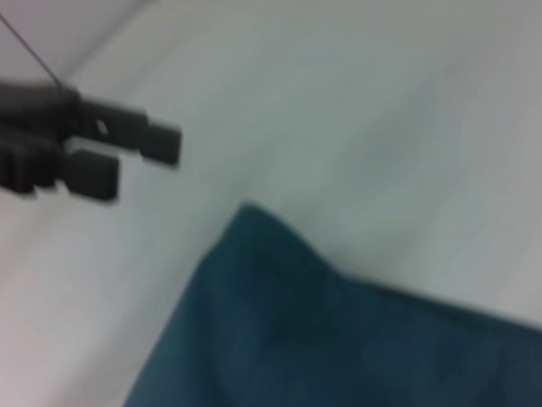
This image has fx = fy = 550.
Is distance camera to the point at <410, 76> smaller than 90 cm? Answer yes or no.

yes

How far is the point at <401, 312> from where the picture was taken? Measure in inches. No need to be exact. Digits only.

10

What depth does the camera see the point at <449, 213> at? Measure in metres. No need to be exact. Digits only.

0.29

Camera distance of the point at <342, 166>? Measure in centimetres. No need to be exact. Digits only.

36

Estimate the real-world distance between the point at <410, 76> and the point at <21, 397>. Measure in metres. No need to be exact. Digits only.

0.34

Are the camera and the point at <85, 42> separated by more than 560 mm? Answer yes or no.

yes

